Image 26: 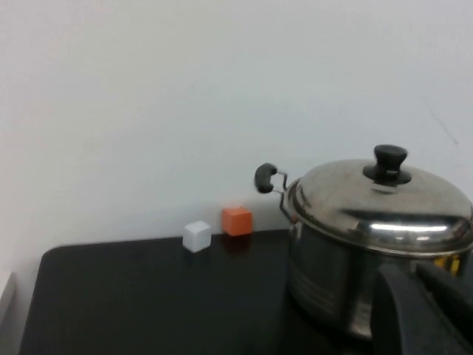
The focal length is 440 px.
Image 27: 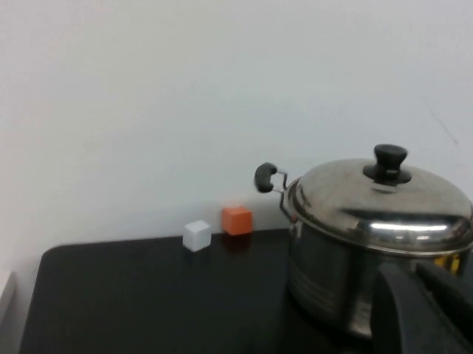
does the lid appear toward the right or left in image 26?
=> right
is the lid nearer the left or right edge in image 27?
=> right
